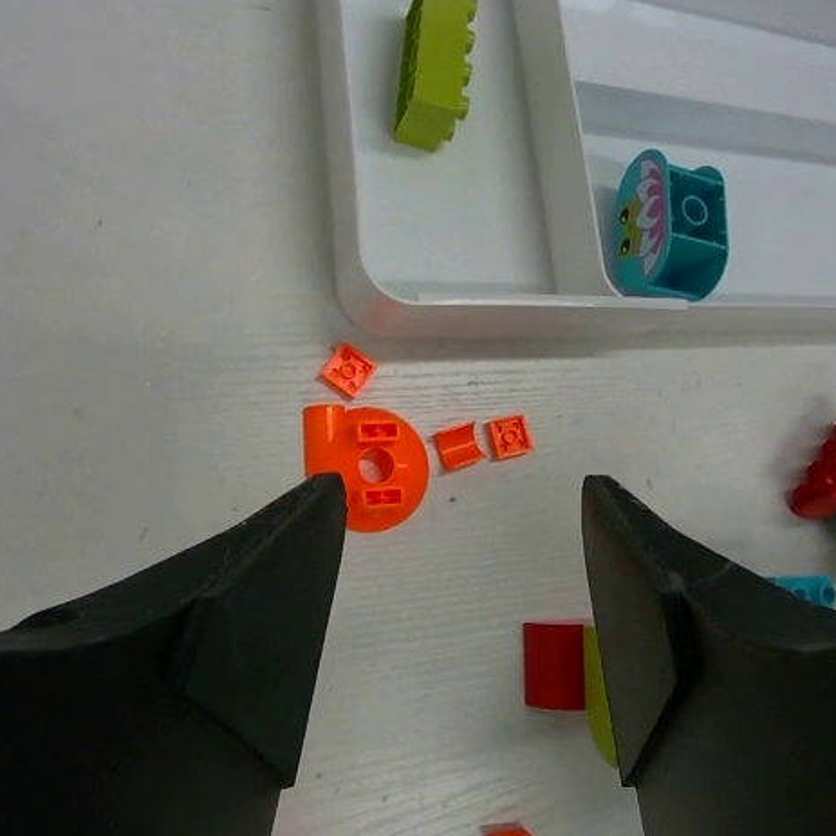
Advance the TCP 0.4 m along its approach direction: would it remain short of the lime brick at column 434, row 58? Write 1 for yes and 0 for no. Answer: 0
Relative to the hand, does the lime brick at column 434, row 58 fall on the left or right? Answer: The answer is left.
